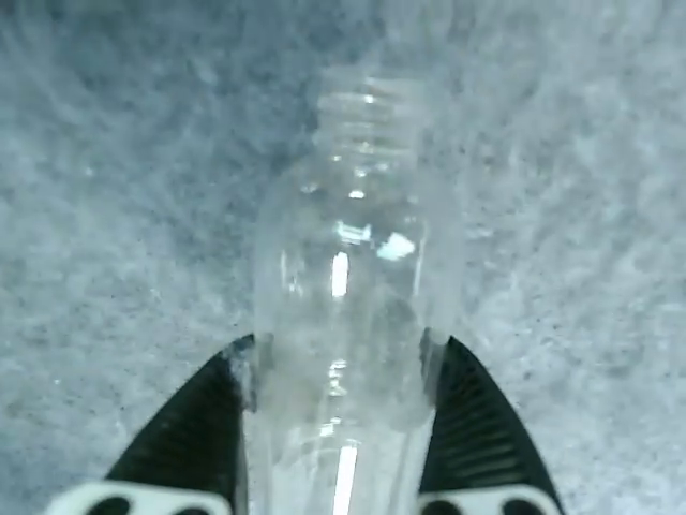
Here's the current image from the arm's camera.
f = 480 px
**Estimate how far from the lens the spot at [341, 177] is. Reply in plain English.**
Roughly 107 mm from the viewpoint.

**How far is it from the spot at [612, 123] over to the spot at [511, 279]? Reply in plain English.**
Somewhere around 42 mm.

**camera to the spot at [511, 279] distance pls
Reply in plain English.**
123 mm.

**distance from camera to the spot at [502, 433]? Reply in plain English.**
90 mm or so.

